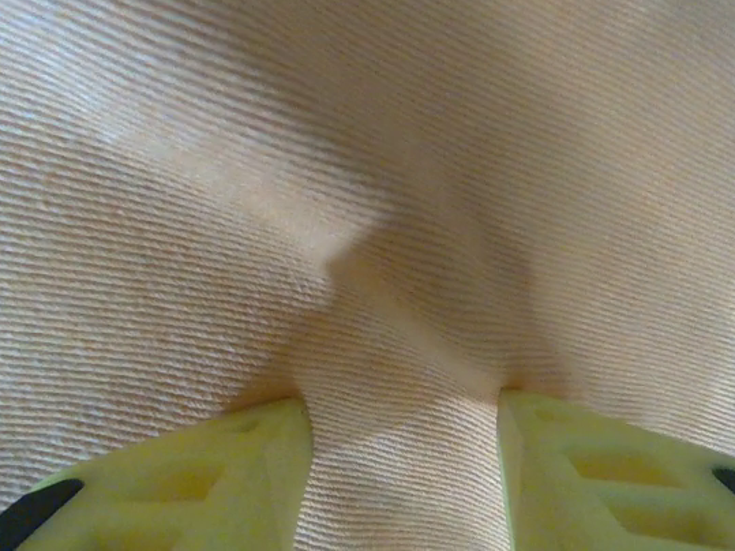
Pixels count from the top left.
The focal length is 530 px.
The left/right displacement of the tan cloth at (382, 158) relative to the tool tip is 0.2 centimetres left.
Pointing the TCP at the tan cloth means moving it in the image up.
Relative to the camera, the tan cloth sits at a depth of 8.6 centimetres.
